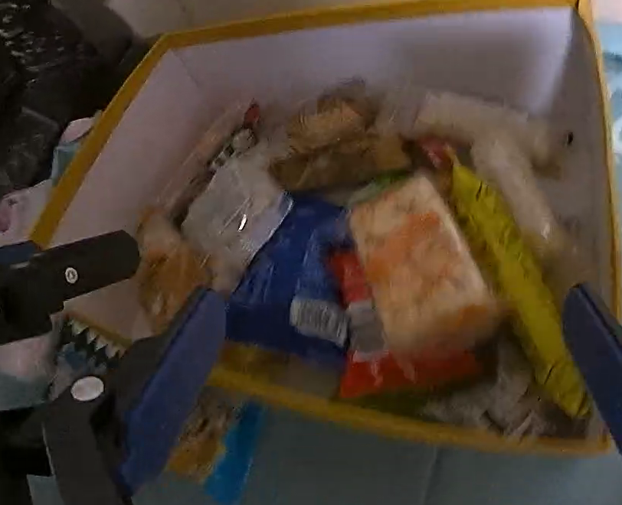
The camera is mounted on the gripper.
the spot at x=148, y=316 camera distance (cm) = 25.7
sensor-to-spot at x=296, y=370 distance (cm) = 27.5
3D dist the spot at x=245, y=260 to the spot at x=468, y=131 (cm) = 15.6
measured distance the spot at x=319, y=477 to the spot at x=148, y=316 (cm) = 13.2
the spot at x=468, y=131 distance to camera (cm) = 27.4
